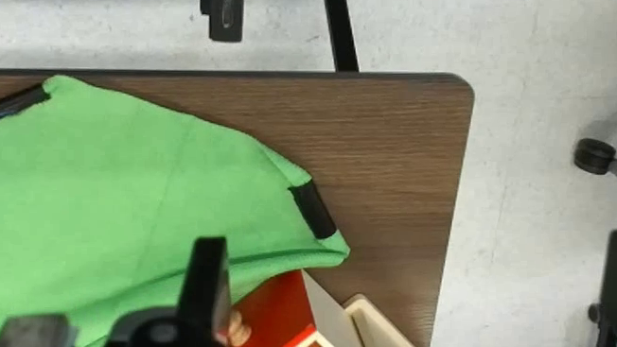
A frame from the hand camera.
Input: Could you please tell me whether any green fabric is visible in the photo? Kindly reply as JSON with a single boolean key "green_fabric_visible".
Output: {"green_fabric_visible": true}
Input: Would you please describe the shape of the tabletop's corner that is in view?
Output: The tabletop's corner is rounded.
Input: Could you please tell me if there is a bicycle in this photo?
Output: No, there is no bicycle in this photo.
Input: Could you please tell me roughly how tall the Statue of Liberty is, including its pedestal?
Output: The Statue of Liberty is about 93 metres tall from the ground to the tip of the torch, including its pedestal.
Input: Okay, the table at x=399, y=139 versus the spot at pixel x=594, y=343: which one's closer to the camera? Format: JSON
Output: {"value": "table at x=399, y=139"}
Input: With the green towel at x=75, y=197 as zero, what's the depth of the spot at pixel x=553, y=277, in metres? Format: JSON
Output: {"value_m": 0.990}
